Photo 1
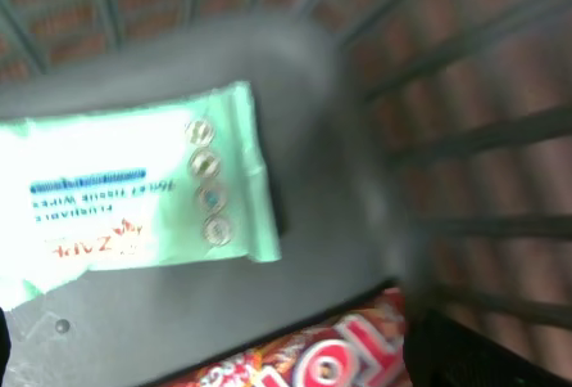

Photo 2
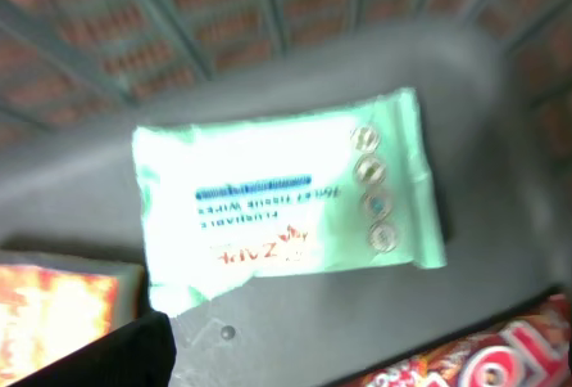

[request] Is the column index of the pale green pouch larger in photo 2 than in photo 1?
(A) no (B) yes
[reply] (B)
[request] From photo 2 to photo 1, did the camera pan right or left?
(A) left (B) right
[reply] (B)
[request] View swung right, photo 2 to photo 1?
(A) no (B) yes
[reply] (B)
